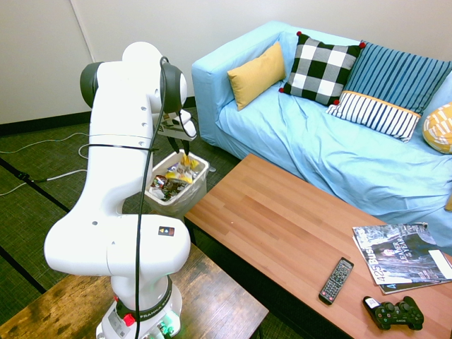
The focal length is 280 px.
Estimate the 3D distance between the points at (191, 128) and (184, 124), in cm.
3.6
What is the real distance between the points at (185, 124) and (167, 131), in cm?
12.0
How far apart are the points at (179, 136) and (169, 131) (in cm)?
5.2
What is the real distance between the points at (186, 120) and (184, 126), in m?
0.03
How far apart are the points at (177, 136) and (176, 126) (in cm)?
6.8
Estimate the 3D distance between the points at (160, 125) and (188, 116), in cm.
15.4
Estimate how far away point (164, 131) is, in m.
1.18
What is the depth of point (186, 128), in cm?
107.8
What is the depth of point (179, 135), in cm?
114.1
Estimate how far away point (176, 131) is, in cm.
113.0
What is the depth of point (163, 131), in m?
1.18
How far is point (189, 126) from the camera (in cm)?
108.9
